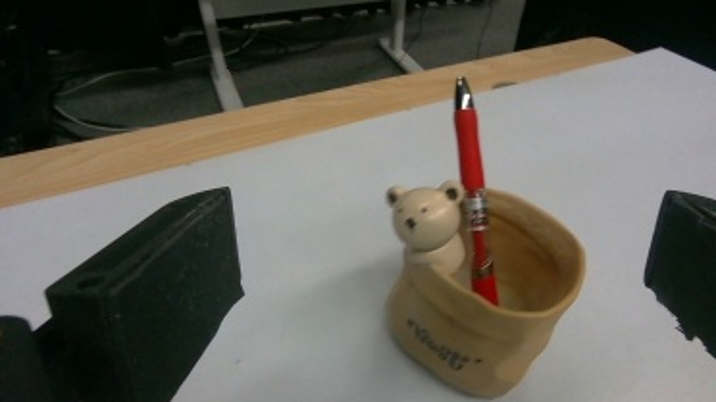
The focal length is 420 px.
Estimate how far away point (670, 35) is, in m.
0.976
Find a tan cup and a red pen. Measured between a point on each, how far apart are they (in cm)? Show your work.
Tan cup: pixel (478, 341), depth: about 17.4 cm
Red pen: pixel (472, 168), depth: about 19.0 cm
Difference across the image: about 7.3 cm
Depth difference = 19.0 - 17.4 = 1.6 cm
Total distance = sqrt(difference across the image^2 + depth difference^2) = sqrt(7.3^2 + 1.6^2) = 7.5 cm
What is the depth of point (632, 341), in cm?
23.9
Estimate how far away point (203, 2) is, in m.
1.398
